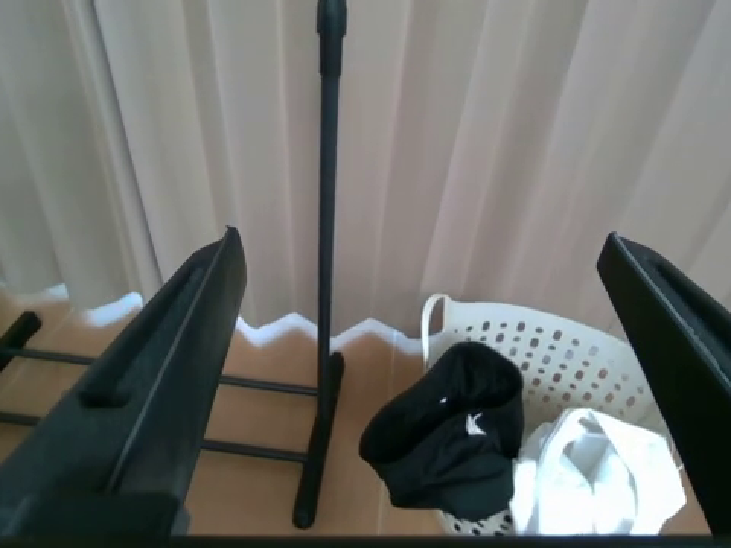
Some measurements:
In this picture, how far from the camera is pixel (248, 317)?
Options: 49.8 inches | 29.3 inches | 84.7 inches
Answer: 49.8 inches
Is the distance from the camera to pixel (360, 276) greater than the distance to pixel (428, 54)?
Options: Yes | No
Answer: Yes
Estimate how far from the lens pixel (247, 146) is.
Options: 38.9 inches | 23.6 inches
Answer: 38.9 inches
